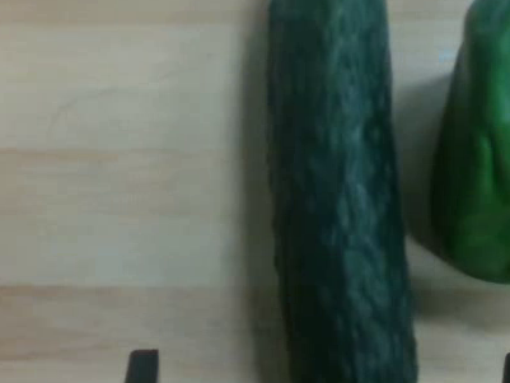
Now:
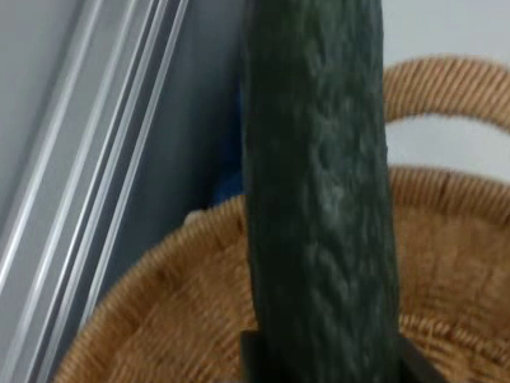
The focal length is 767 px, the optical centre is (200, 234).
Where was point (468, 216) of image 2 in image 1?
out of view
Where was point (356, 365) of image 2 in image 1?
moved
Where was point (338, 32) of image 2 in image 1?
moved
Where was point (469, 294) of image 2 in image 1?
out of view
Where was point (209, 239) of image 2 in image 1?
out of view
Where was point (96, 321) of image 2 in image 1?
out of view
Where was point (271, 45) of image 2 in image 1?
moved
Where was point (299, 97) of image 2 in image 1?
moved
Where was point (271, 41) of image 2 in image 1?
moved
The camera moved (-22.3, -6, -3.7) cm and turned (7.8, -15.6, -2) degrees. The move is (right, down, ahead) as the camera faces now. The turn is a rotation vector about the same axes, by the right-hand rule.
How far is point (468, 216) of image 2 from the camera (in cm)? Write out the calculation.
Match in image 1: out of view, so can't triangulate
Depth ≈ 31.6 cm
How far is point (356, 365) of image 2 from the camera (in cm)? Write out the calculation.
Match in image 1: it moved, so can't triangulate
Depth ≈ 14.1 cm
